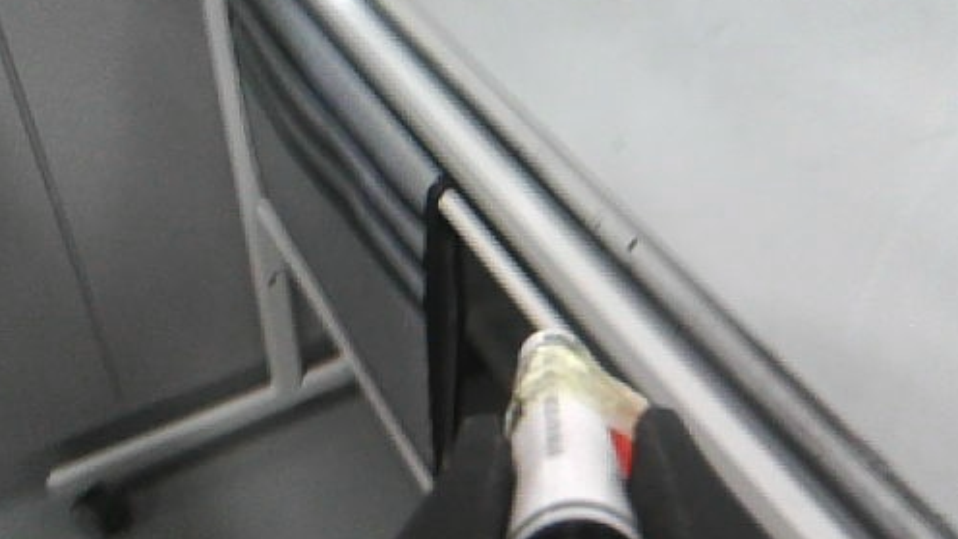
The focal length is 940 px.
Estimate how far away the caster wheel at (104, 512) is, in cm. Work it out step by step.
Real size ≈ 7.0 cm
Endpoints: (84, 492), (124, 532)
Apparent size = √((124 - 84)² + (532 - 492)²) = 57 px
Depth = focal length · real size / apparent size = 940 · 7.0 / 57 = 115.4 cm
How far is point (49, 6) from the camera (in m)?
0.819
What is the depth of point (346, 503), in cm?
124.1
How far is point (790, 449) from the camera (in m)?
0.352
